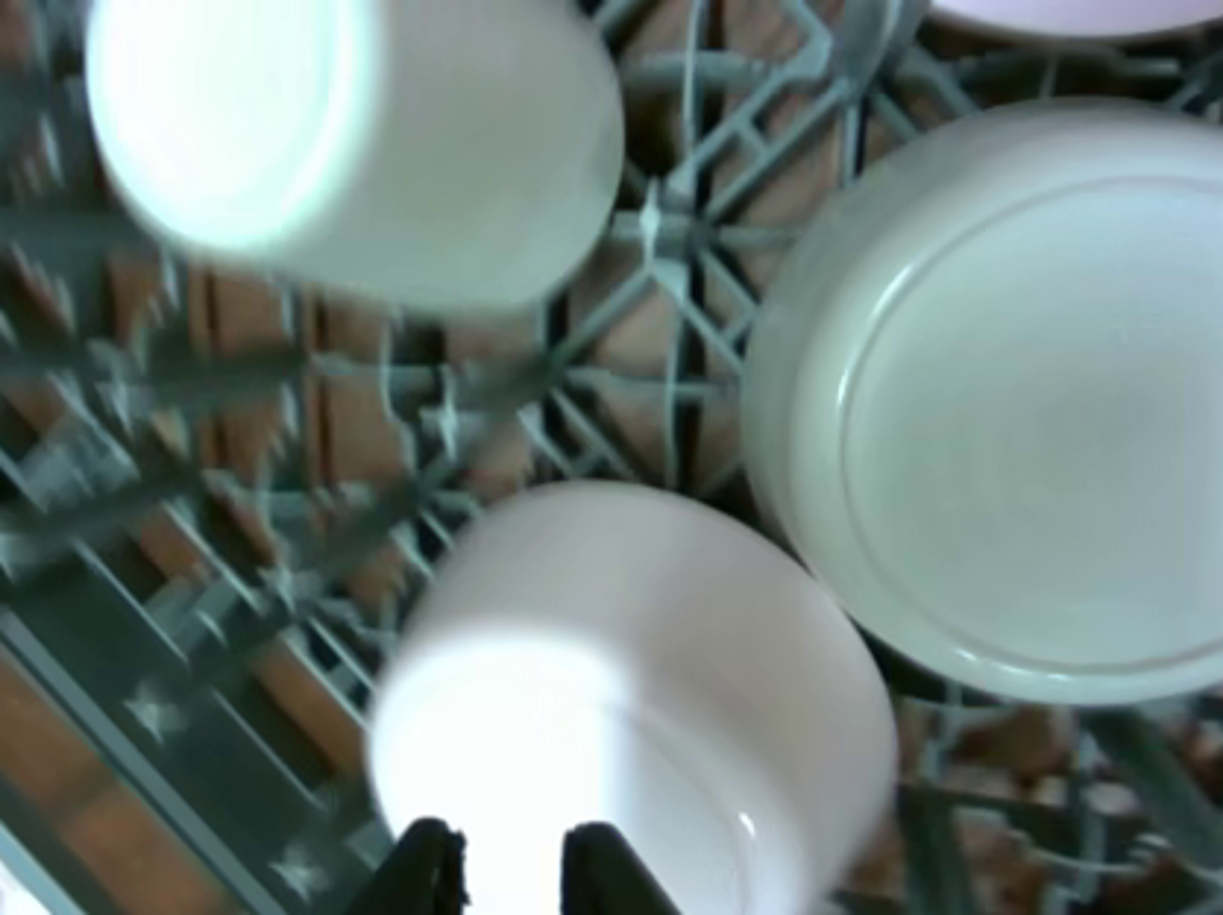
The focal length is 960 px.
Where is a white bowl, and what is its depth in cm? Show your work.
Position in the image: (1098, 379)
Endpoints: (1019, 695), (1173, 117)
Span in pixels = √((1173 − 1019)² + (695 − 117)²) = 598 px
True span ≈ 9.5 cm
Distance from the camera = focal length × true span / span in pixels = 960 × 9.5 / 598 = 15.3 cm
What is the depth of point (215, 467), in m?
0.297
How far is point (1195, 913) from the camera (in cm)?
24.6
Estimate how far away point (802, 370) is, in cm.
17.0
